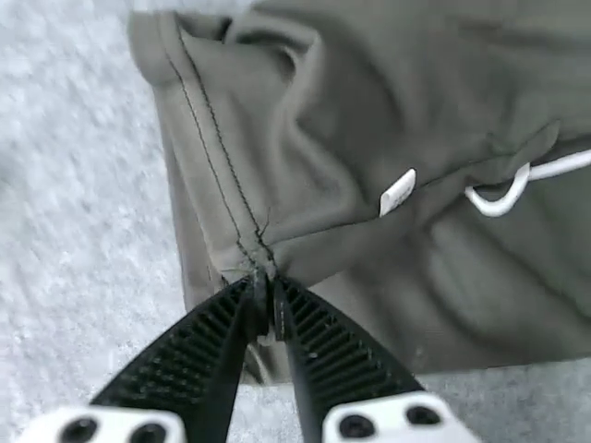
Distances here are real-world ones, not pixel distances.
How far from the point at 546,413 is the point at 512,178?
11.2cm

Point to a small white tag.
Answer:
(398, 192)

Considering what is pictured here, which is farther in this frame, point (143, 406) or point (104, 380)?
point (104, 380)

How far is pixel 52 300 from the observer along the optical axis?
202 mm

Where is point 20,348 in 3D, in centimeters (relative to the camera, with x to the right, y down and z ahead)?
(-12.9, 6.5, 20.6)

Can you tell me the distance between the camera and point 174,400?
0.08 meters

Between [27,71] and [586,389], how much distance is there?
0.955ft

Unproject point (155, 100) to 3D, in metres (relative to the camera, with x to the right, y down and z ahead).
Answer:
(-0.053, -0.048, 0.175)

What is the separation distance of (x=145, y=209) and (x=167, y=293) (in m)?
0.04

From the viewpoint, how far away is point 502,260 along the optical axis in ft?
0.56

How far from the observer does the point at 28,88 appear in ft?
0.63

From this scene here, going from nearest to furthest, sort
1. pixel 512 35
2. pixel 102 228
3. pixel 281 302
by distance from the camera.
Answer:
pixel 281 302 < pixel 512 35 < pixel 102 228

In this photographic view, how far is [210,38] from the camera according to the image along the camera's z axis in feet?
0.57

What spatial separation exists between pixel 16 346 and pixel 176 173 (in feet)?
0.39

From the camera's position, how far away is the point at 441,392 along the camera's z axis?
19.6cm

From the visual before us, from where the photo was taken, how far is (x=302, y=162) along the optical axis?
16.0 cm

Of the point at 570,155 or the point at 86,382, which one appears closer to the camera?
the point at 570,155

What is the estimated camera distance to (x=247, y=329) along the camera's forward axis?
0.12m
